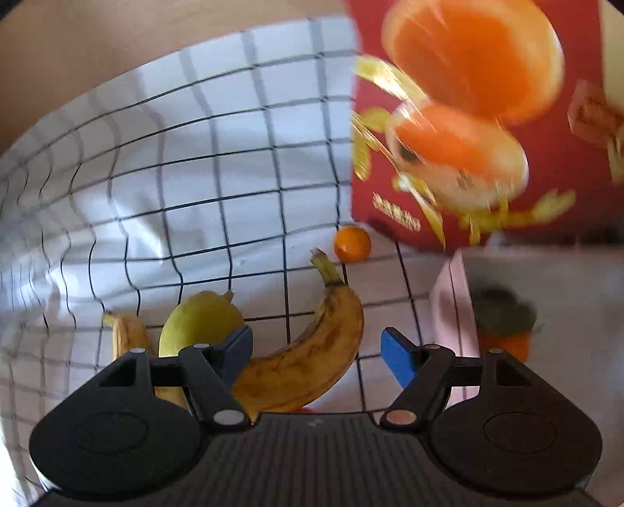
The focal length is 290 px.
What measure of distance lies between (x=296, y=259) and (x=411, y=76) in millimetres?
162

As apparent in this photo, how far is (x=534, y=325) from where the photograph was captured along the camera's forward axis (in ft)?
0.56

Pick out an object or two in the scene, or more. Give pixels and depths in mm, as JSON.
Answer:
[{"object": "spotted banana", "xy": [312, 358], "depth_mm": 156}]

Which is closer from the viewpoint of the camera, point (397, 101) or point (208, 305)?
point (397, 101)

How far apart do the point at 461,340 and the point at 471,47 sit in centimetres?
14.6

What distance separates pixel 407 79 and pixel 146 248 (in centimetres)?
21.9

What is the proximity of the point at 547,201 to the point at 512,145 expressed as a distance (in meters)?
0.05

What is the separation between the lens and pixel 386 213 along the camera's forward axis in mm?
215

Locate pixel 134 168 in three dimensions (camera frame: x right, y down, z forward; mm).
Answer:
(-145, -70, 199)

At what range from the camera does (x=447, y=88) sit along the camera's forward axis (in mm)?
113

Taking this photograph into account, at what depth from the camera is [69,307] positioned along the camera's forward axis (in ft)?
0.73

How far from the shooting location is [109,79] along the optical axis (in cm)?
15.9

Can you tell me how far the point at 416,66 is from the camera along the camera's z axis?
0.373ft

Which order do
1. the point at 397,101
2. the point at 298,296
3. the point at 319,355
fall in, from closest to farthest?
the point at 397,101
the point at 319,355
the point at 298,296

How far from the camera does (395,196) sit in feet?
0.64

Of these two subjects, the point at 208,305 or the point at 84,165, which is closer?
the point at 208,305

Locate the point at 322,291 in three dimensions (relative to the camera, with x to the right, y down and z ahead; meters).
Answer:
(0.008, 0.028, 0.221)

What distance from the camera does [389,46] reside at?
11.3 centimetres
